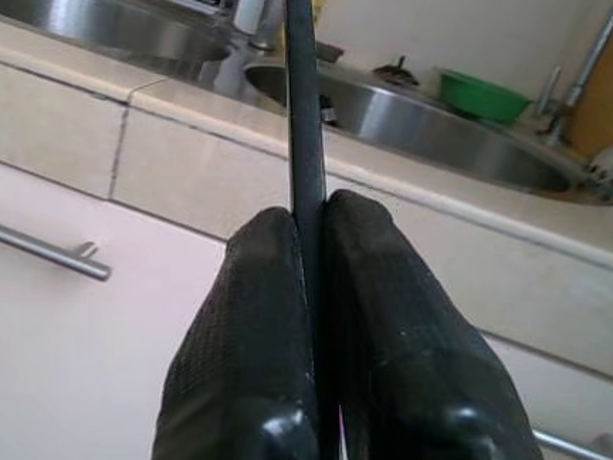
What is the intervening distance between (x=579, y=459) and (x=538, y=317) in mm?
100

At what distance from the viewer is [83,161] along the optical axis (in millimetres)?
387

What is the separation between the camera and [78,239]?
0.41 meters

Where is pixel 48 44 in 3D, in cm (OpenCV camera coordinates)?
(-19.4, -14.0, 41.1)

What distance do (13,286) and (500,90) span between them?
0.67 meters

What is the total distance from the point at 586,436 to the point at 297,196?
0.41 meters

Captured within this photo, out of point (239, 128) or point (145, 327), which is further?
point (145, 327)

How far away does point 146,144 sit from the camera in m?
0.38

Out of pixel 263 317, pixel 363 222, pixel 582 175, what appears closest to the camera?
pixel 263 317

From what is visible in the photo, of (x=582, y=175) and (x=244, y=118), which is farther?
(x=582, y=175)

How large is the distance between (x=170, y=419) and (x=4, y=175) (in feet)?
1.31

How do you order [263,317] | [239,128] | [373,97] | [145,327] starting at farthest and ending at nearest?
[373,97] > [145,327] > [239,128] > [263,317]

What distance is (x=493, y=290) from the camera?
15.43 inches

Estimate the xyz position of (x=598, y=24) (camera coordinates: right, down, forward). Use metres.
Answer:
(0.419, -0.297, 0.843)

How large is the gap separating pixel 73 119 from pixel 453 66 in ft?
2.16

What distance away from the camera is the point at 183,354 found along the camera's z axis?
67 millimetres

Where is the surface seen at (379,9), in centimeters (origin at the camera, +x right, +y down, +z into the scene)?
(11.0, -33.4, 85.8)

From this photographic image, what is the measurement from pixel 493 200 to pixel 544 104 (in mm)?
525

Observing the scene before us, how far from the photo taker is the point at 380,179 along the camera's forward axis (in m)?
0.37

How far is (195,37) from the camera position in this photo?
2.516 ft

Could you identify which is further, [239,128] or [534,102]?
[534,102]

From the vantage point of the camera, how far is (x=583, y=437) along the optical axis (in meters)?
0.43

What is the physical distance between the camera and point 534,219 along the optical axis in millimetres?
393
